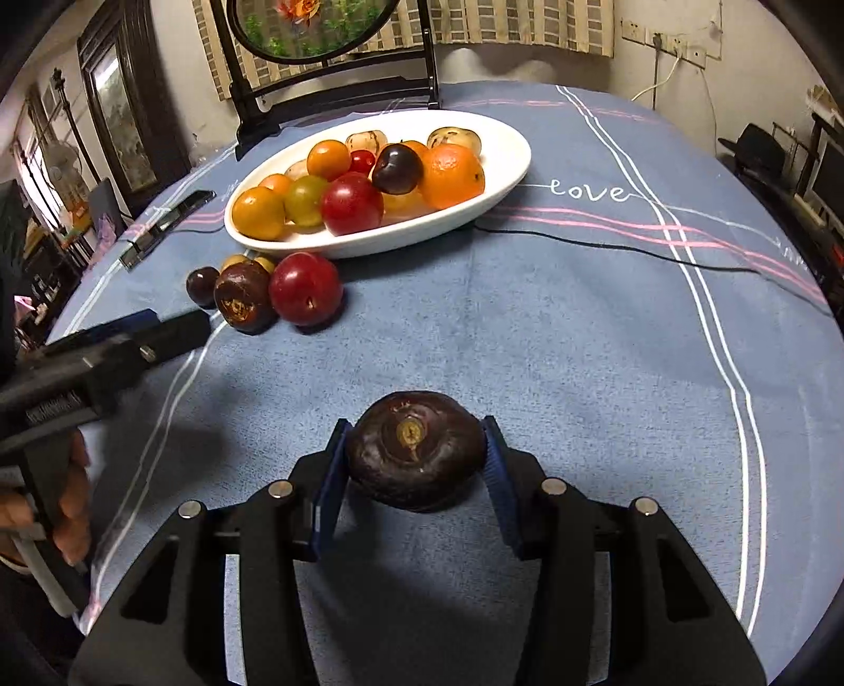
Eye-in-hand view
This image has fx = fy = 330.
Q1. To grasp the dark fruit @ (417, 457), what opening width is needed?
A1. The dark fruit @ (417, 457) has a width of 43 millimetres.

